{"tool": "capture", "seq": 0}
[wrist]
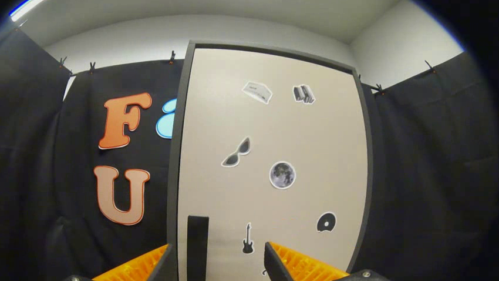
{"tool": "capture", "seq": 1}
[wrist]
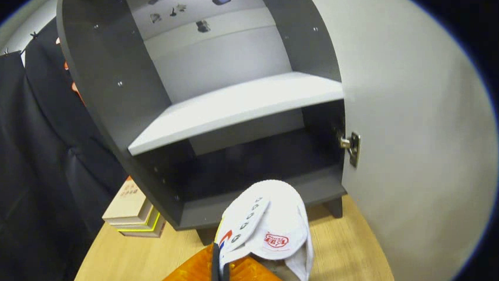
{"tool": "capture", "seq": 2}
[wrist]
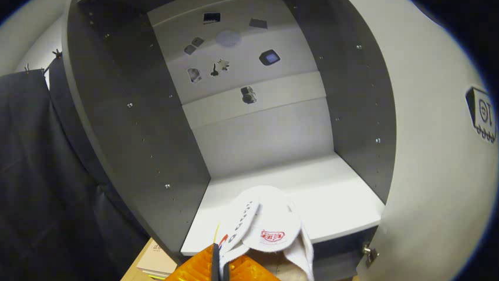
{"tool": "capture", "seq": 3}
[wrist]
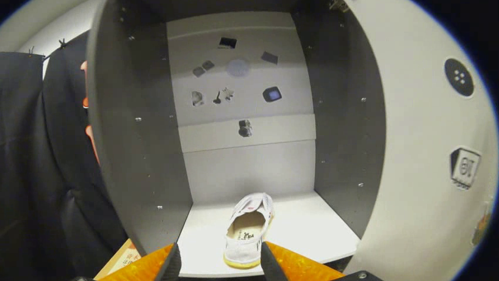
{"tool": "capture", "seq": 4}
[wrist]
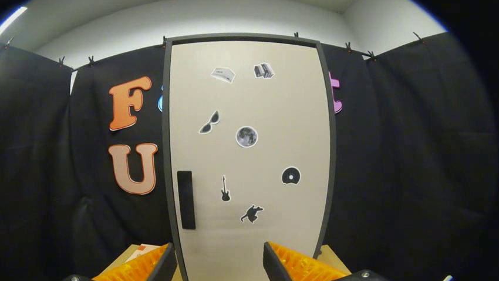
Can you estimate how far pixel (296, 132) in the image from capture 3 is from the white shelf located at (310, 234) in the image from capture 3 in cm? roughly 27 cm
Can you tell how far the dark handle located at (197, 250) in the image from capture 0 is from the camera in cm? Roughly 22 cm from the viewpoint.
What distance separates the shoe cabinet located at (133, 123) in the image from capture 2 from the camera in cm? The camera is 24 cm from the shoe cabinet located at (133, 123) in the image from capture 2.
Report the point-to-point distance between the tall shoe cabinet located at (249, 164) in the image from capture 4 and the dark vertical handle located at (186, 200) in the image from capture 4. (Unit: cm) Close to 15 cm.
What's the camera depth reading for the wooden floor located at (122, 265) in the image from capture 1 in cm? About 33 cm.
